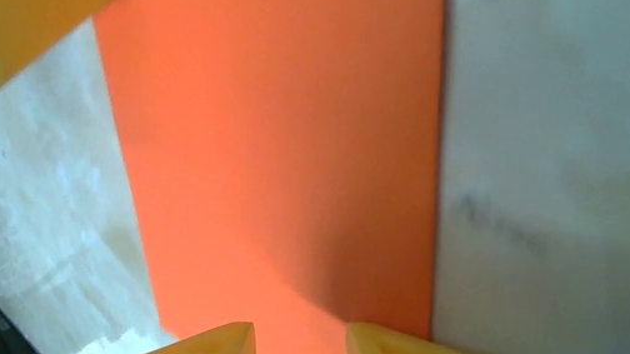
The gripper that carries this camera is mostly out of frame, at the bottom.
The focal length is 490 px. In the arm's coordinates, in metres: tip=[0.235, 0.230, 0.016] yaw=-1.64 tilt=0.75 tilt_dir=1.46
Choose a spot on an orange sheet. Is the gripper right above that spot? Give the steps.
Orange sheet: at (271, 29)
Going straight down, the gripper lands at: (331, 320)
Gap right in the picture ≈ -0.014 m
Gap up in the picture ≈ 0.056 m
Picture right, in the arm's axes = (cos(yaw), sin(yaw)) = (cos(-1.64), sin(-1.64)) = (-0.069, -0.998)
Picture up, in the arm's axes = (-sin(yaw), cos(yaw)) = (0.998, -0.069)
Move = gap right · picture right + gap up · picture up = -0.014 · (-0.069, -0.998) + 0.056 · (0.998, -0.069) = (0.057, 0.010) m
New position = tip + move = (0.235, 0.230) + (0.057, 0.010) = (0.292, 0.240) m
Distance to move = √(0.057² + 0.010²) = 0.058 m
Lined up (within 0.02 m)? 0.058 ≥ 0.02, so no
